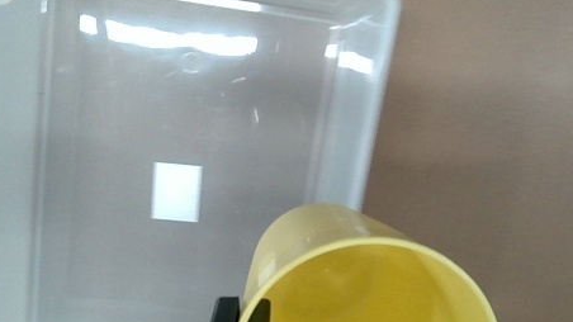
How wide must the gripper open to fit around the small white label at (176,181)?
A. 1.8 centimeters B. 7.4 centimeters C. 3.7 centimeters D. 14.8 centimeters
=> C.
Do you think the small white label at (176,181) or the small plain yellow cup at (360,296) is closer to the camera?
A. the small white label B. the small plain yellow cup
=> B.
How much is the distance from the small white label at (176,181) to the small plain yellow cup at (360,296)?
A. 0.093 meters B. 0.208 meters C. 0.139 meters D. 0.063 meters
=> B.
